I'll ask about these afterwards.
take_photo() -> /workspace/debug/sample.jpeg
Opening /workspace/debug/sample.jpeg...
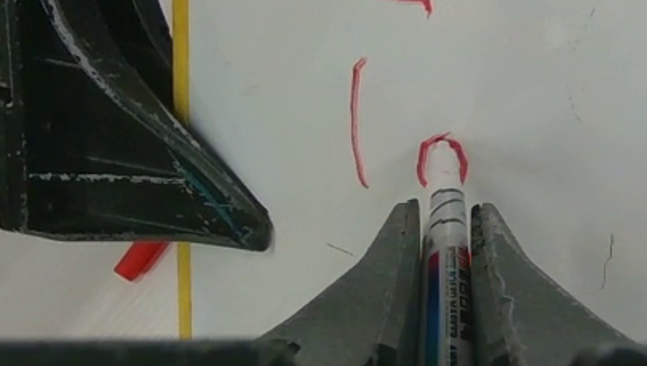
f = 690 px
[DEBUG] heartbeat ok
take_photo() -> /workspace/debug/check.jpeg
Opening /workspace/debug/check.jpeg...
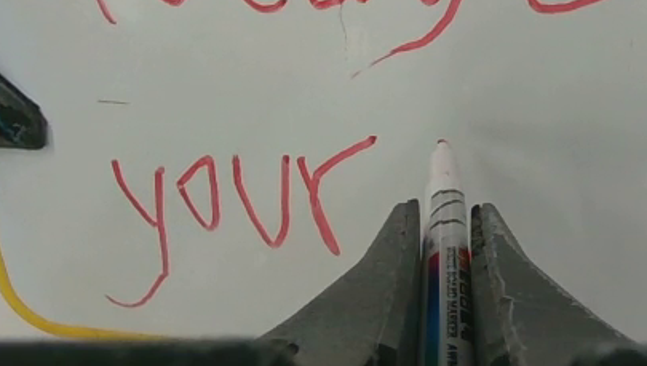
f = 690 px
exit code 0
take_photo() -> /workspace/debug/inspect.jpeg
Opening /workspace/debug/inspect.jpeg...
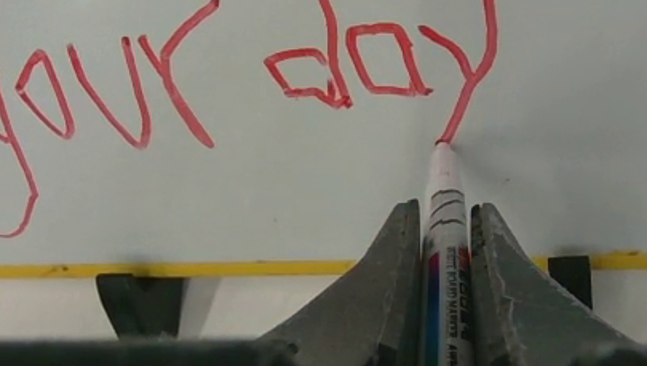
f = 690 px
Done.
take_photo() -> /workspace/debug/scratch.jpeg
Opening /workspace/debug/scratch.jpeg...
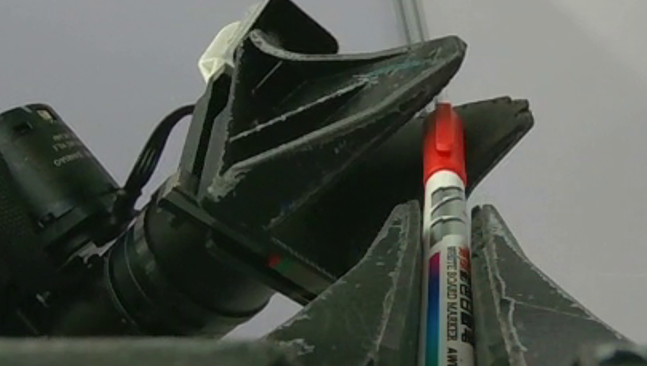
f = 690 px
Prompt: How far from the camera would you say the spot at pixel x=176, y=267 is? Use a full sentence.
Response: The depth of the spot at pixel x=176, y=267 is 261 mm.

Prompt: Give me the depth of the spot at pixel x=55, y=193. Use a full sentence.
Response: The depth of the spot at pixel x=55, y=193 is 287 mm.

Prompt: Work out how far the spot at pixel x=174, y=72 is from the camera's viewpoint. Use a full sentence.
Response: The range from the camera to the spot at pixel x=174, y=72 is 838 mm.

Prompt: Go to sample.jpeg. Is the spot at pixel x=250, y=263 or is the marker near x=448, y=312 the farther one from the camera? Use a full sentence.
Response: From the camera's viewpoint, the farther of the spot at pixel x=250, y=263 and the marker near x=448, y=312 is the spot at pixel x=250, y=263.

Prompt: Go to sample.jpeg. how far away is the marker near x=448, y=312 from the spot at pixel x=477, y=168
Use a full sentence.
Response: The direct distance between the spot at pixel x=477, y=168 and the marker near x=448, y=312 works out to 95 mm.

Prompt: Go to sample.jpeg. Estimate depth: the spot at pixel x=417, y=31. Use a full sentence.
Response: The distance between the lens and the spot at pixel x=417, y=31 is 188 mm.

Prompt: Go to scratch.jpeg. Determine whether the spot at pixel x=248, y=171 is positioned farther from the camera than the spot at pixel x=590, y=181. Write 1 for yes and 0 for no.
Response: 0

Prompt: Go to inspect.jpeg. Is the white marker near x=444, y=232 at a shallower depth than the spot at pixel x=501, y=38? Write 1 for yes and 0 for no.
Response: 1

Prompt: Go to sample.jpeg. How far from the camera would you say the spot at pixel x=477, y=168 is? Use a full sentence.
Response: The picture puts the spot at pixel x=477, y=168 at a depth of 198 mm.

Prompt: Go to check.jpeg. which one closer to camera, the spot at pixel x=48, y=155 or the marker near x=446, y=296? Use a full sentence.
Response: In the depth comparison of the spot at pixel x=48, y=155 and the marker near x=446, y=296, the closer one is the marker near x=446, y=296.

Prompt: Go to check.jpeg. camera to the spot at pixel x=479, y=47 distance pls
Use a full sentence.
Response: Measured from the camera, the spot at pixel x=479, y=47 is 210 mm away.

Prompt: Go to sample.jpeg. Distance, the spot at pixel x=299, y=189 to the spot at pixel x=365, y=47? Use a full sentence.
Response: The distance of the spot at pixel x=299, y=189 from the spot at pixel x=365, y=47 is about 59 mm.

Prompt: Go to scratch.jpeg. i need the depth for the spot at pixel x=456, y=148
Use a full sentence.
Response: The range from the camera to the spot at pixel x=456, y=148 is 180 mm.

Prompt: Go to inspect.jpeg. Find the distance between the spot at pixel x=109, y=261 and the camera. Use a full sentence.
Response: The spot at pixel x=109, y=261 has a depth from the camera of 271 mm.

